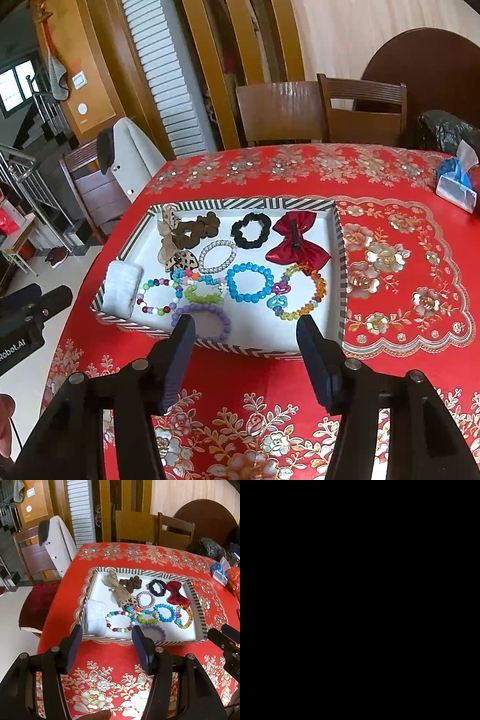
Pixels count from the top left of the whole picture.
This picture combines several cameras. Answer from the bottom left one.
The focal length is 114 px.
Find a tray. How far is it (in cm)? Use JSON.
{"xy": [198, 607], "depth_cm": 26.0}
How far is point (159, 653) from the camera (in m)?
0.07
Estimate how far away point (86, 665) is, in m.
0.22
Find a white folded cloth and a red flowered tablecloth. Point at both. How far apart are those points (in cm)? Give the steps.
White folded cloth: pixel (95, 617), depth ≈ 24.4 cm
Red flowered tablecloth: pixel (108, 675), depth ≈ 20.2 cm
Difference in the image plane ≈ 12.4 cm
Depth difference = 24.4 - 20.2 = 4.2 cm
Distance = sqrt(difference in the image plane^2 + depth difference^2) = sqrt(12.4^2 + 4.2^2) = 13.1 cm
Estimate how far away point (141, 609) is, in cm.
29.7
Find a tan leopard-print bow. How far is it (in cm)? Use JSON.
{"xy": [121, 592], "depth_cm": 29.7}
